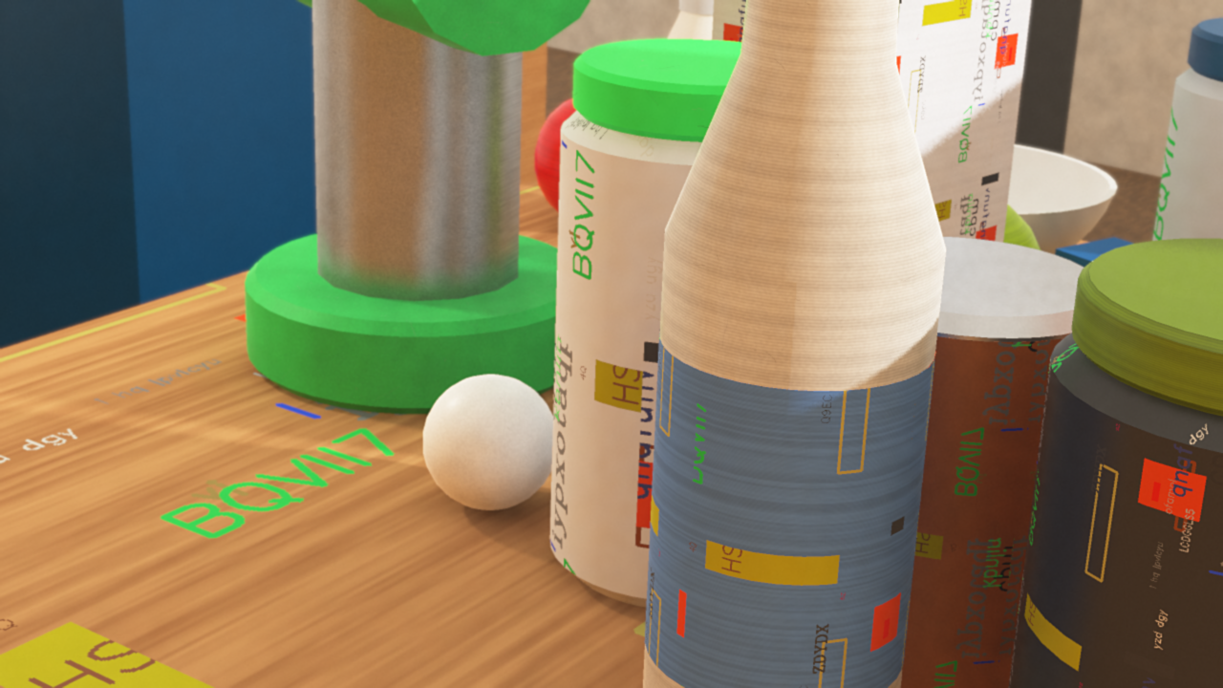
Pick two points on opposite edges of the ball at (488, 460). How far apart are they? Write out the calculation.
True size ≈ 4.2 cm
Endpoints: (488, 375), (488, 509)
Size in pixels = 509 - 375 = 134 px
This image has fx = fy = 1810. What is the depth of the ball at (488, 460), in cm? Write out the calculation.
Distance from the camera = focal length × true size / size in pixels = 1810 × 4.2 / 134 = 56.7 cm
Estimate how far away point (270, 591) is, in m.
0.520
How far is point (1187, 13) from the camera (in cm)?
438.8
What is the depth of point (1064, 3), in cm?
370.6
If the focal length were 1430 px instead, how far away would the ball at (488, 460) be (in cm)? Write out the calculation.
Distance from the camera = focal length × true size / size in pixels = 1430 × 4.2 / 134 = 44.8 cm
